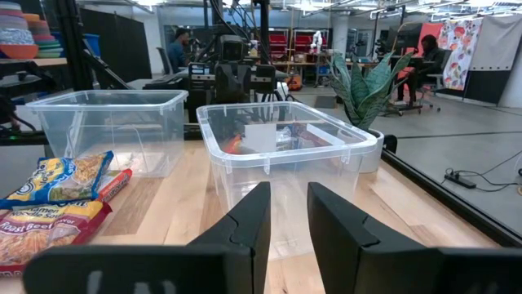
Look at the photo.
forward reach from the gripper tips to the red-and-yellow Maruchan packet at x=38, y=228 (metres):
0.149
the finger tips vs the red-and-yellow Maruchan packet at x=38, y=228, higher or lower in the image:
higher
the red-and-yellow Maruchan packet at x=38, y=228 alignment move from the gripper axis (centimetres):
left 26.4 and down 13.0
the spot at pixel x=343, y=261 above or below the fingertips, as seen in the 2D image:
below
